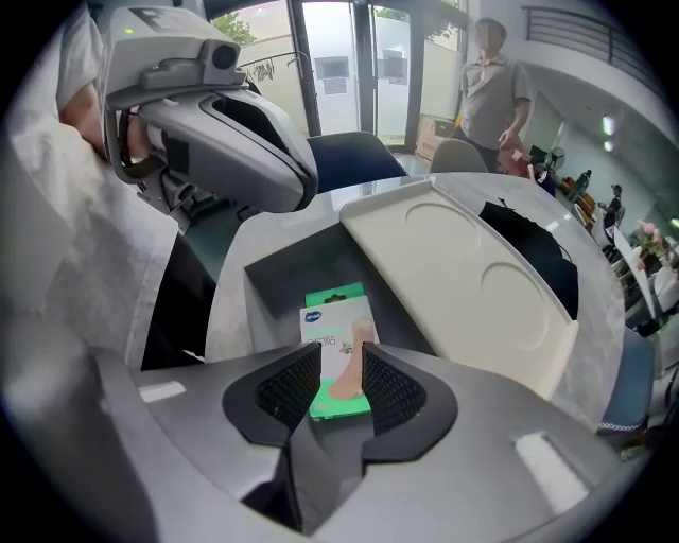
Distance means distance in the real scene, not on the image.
Question: I want to know how far point (420, 133) is from point (357, 202).
Answer: ~2886 mm.

Question: How much distance separates the camera from the small package near (334, 316)?
Answer: ~149 mm.

Question: Need depth of the grey container near (279, 284) from the camera.
Answer: ~188 mm.

Question: Which is the closer of the two, point (215, 358) or point (420, 133)?
Answer: Point (215, 358).

Question: Give me the range from the camera to point (373, 234).
Answer: ~151 mm.

Question: How far away from the viewer does point (327, 157) sit?
Answer: ~379 mm.

